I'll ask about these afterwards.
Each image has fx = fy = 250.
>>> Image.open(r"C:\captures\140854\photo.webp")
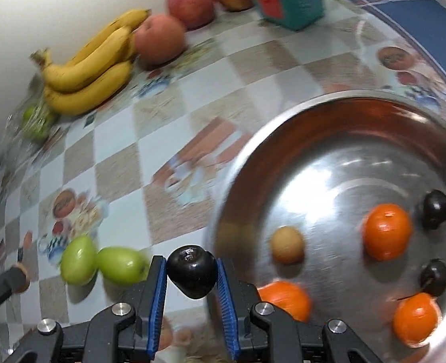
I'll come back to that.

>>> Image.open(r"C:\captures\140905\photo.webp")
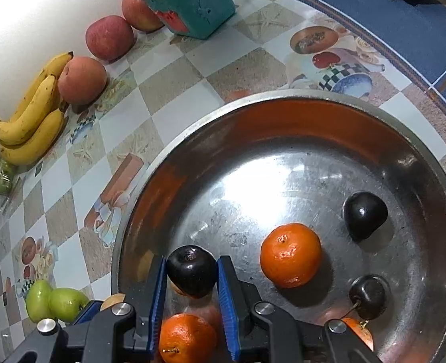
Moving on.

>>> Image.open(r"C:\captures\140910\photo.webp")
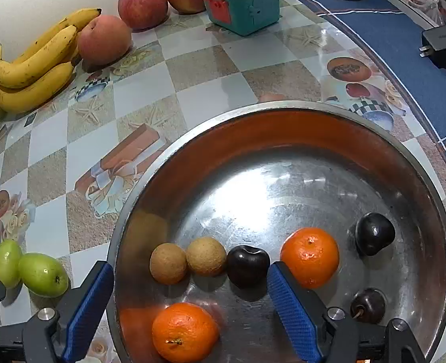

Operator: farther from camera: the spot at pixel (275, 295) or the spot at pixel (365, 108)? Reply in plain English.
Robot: That would be the spot at pixel (365, 108).
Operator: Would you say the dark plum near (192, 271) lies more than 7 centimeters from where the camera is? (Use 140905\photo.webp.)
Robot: Yes
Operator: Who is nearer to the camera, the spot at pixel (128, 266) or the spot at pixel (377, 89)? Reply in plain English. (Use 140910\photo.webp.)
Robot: The nearer one is the spot at pixel (128, 266).
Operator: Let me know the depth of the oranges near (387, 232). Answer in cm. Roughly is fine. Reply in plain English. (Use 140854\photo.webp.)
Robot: Depth: 13 centimeters.
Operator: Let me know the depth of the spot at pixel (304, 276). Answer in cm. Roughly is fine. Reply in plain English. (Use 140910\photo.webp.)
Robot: 12 centimeters from the camera.
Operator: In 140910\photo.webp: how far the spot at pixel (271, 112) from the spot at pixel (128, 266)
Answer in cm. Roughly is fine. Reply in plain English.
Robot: Estimated: 14 centimeters.
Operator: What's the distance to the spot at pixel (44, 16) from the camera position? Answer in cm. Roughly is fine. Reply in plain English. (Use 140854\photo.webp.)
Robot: 28 centimeters.
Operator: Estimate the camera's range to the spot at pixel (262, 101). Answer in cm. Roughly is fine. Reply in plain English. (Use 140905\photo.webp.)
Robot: Somewhere near 16 centimeters.
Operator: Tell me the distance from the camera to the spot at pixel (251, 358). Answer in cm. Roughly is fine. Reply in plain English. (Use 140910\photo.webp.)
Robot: The camera is 13 centimeters from the spot at pixel (251, 358).
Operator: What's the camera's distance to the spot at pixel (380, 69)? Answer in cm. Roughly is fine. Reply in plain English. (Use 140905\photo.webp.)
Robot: I'd say 17 centimeters.
